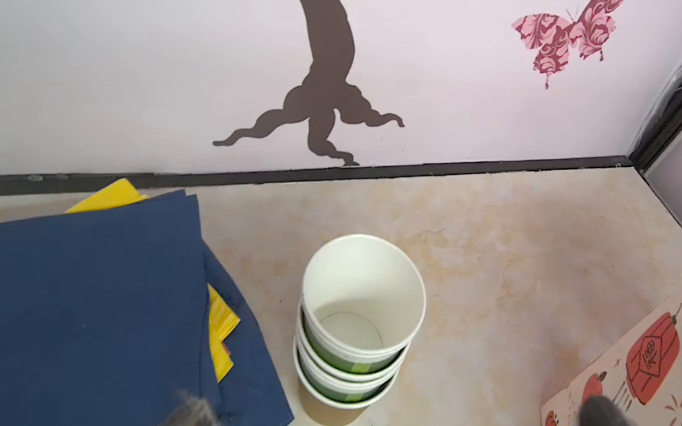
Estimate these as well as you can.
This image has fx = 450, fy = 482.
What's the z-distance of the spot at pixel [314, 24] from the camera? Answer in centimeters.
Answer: around 49.9 cm
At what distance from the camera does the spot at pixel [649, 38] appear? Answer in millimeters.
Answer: around 615 mm
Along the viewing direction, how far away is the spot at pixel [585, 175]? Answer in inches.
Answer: around 27.6 in
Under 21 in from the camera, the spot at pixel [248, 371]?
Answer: yes
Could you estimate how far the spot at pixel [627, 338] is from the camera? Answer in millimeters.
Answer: around 339 mm
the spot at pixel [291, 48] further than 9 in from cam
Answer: yes
